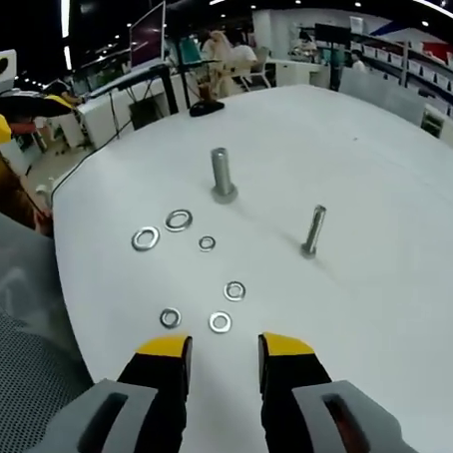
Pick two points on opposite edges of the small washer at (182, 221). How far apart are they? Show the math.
True size ≈ 3.2 cm
Edges: (165, 221), (192, 221)
Size in pixels = 192 - 165 = 27 px
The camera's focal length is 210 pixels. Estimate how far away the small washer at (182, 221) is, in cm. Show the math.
Depth = focal length * true size / size in pixels = 210 * 3.2 / 27 = 24.9 cm
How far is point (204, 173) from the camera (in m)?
0.29
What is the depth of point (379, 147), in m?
0.31
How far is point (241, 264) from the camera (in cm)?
19.2
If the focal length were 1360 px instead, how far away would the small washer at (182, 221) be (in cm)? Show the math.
Depth = focal length * true size / size in pixels = 1360 * 3.2 / 27 = 161.2 cm
